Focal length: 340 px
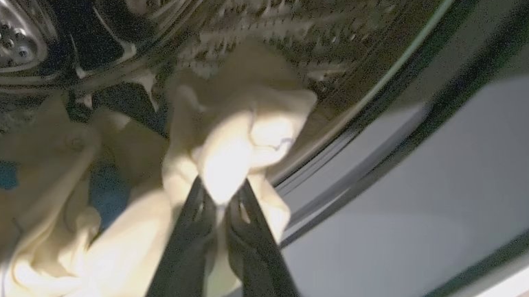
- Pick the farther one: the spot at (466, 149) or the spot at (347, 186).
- the spot at (347, 186)
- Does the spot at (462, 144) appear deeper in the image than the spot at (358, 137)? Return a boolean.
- false
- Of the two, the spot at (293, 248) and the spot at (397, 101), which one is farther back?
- the spot at (293, 248)
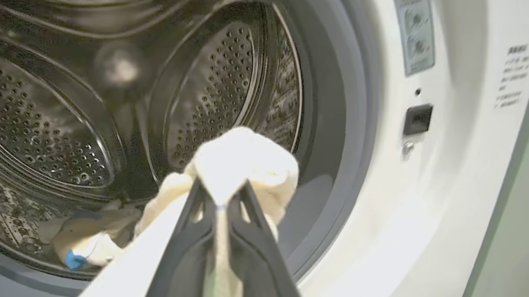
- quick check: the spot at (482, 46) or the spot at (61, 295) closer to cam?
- the spot at (482, 46)
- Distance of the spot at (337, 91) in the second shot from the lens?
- 23.7 cm
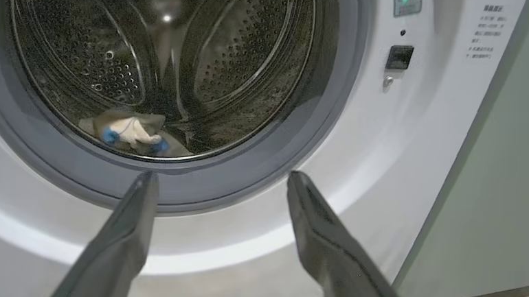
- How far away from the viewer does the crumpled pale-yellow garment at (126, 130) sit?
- 37.4 cm
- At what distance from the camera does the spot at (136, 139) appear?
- 38.2 cm
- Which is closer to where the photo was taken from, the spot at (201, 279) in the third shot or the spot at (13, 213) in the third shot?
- the spot at (13, 213) in the third shot
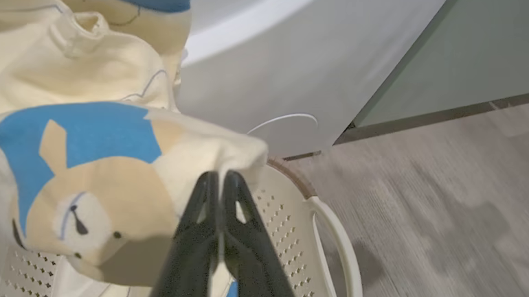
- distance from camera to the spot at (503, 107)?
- 72.8 cm
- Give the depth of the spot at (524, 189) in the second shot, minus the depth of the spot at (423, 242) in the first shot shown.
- 20.1 cm
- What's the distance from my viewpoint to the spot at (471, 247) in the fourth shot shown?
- 52.8 cm
